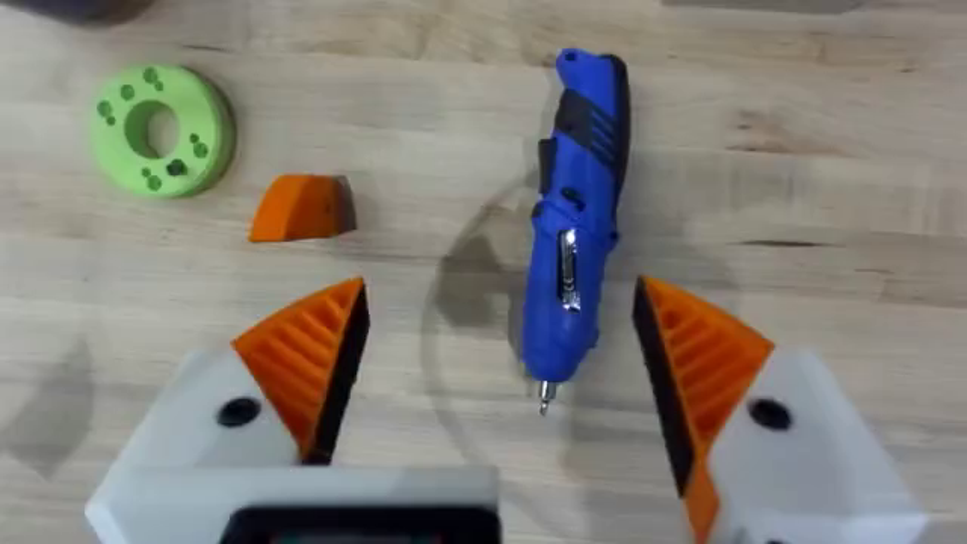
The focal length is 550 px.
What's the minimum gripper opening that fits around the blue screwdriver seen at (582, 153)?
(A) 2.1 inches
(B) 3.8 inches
A
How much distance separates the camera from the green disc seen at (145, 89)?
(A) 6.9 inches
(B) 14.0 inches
B
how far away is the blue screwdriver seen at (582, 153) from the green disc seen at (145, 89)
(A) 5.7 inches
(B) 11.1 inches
B
